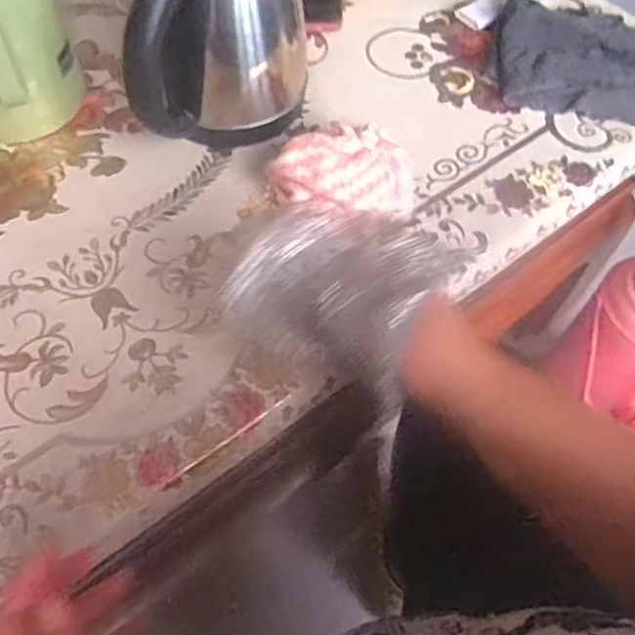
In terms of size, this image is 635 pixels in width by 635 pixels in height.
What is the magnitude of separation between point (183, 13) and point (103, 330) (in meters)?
0.26

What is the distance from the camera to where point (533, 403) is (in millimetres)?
399

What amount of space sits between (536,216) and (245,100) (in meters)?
0.29

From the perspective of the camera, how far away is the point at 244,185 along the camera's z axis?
23.21 inches

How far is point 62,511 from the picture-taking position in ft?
1.41

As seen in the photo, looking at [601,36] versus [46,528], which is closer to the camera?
[46,528]

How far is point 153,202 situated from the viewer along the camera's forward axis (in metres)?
0.57

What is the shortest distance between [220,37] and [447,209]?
25.4cm

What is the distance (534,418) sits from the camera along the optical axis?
0.40 metres

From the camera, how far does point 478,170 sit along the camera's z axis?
2.033 ft

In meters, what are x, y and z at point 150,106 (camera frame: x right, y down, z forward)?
(-0.137, -0.175, 0.510)

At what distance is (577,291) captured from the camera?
3.320 ft

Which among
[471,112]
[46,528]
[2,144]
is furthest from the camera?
[471,112]

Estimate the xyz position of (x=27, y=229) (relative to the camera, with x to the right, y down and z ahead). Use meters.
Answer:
(-0.257, -0.080, 0.547)

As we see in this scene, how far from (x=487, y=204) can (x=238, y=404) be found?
29.6 centimetres

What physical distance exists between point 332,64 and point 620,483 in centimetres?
49.5

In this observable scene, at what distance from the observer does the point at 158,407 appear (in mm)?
473

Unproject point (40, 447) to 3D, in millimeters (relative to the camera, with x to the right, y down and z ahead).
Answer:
(-198, 91, 449)

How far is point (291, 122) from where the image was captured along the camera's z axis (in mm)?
638

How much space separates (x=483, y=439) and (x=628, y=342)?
0.47 m

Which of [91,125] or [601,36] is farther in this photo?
[601,36]

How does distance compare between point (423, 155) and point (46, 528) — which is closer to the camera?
point (46, 528)

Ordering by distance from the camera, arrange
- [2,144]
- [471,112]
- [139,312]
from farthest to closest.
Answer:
[471,112]
[2,144]
[139,312]
